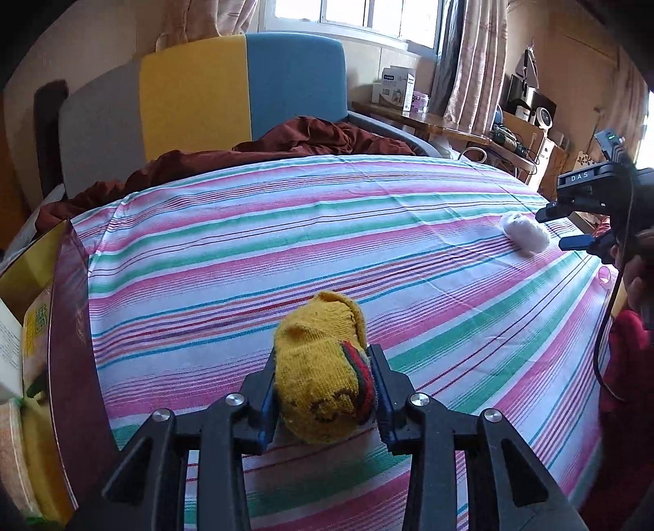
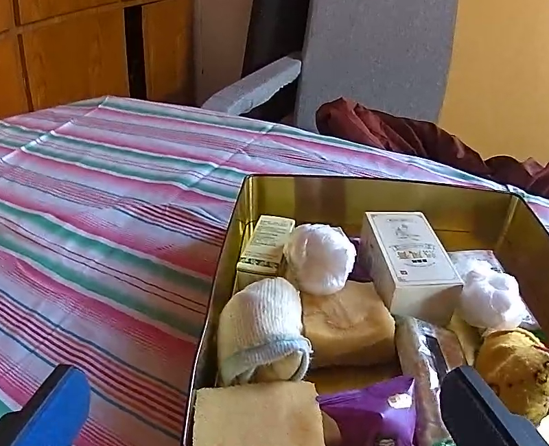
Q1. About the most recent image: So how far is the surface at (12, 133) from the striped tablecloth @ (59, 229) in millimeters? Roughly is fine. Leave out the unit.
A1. 370

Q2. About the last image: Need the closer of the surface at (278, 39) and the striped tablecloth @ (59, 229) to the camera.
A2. striped tablecloth @ (59, 229)

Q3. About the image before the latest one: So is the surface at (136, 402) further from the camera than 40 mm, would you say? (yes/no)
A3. yes

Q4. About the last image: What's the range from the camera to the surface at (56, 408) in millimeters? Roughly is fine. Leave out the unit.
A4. 83

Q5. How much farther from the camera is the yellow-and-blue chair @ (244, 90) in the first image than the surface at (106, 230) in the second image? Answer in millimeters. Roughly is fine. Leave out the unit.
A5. 218

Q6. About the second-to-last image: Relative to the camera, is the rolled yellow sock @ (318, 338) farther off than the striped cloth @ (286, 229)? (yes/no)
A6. no

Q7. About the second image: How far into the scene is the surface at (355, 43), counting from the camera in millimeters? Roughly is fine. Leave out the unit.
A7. 1010

